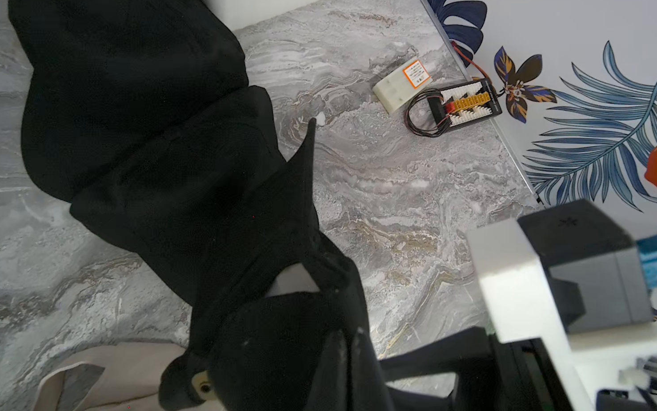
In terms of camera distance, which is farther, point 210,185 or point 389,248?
point 389,248

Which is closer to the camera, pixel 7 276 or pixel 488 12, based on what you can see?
pixel 7 276

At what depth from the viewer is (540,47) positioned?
0.449m

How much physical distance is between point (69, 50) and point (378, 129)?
344mm

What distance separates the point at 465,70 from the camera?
515 millimetres

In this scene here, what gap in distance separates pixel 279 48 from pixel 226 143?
191 millimetres

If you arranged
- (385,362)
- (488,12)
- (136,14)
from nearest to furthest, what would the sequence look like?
1. (385,362)
2. (136,14)
3. (488,12)

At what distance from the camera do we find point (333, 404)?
0.069 metres

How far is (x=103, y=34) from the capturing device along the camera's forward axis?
0.875 feet

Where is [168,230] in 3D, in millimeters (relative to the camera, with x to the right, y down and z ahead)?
(-141, 19, 281)

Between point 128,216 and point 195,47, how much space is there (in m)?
0.158

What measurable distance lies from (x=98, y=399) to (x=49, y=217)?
0.539 feet

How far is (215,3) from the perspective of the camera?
33.1 cm

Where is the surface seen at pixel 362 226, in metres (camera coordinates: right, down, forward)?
(0.048, 0.025, 0.410)

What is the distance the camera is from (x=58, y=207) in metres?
0.315

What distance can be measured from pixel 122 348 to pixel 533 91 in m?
0.669

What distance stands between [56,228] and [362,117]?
1.199 feet

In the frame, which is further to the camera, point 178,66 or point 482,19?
point 482,19

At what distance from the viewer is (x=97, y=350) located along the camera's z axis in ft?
1.010

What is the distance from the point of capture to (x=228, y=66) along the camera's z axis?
321mm

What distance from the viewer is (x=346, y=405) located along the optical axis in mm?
71

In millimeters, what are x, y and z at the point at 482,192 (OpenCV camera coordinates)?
(261, -21, 484)

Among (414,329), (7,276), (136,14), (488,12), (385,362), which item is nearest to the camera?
(385,362)
